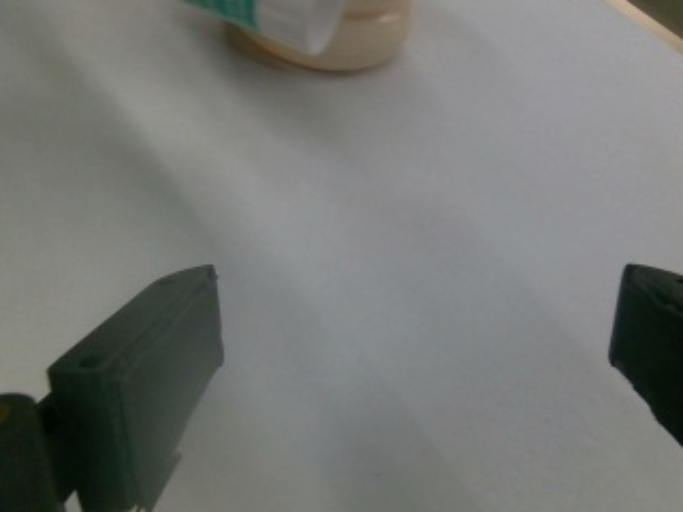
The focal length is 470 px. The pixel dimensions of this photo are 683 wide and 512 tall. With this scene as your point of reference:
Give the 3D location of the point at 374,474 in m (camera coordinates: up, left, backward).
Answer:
(-0.064, -0.010, -0.135)

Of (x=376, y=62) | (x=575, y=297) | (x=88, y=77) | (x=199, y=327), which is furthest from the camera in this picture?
(x=376, y=62)

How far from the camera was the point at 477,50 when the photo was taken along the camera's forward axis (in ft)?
0.961

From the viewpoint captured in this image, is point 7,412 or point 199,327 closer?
point 7,412

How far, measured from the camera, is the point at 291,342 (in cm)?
15.5

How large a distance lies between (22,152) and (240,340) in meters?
0.112

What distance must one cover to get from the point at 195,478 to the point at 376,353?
0.065 metres

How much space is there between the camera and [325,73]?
24.6 cm

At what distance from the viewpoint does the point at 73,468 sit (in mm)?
65

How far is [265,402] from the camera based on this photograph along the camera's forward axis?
14.2 centimetres

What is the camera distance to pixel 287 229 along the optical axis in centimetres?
18.2

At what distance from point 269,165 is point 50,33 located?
12.7 centimetres

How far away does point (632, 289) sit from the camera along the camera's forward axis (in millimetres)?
82

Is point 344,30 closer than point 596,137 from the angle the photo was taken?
Yes

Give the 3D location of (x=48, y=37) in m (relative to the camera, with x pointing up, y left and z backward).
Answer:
(0.101, 0.135, -0.223)

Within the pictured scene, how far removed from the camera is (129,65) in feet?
0.728

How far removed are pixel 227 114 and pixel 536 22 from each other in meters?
0.257

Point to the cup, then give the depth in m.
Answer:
(351, 43), 0.228 m
